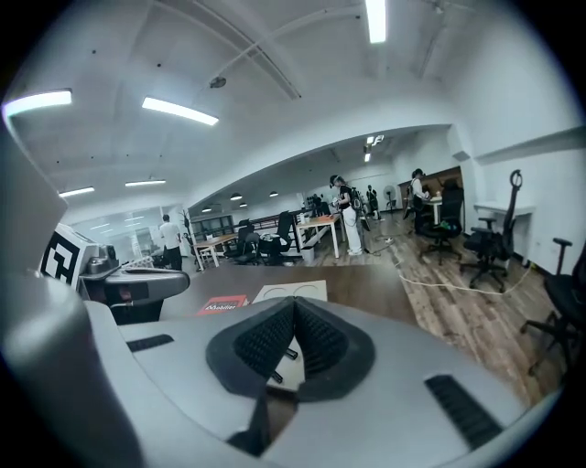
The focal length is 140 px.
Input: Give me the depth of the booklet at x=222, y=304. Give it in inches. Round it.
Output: 16 in.
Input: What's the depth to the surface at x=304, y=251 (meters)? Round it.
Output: 2.56 m.
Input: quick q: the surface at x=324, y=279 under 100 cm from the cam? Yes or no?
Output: Yes.
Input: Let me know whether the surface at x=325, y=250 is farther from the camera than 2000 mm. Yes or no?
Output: Yes.
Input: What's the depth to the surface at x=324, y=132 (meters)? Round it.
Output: 2.06 m.
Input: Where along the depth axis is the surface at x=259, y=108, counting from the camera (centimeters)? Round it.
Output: 227 cm.
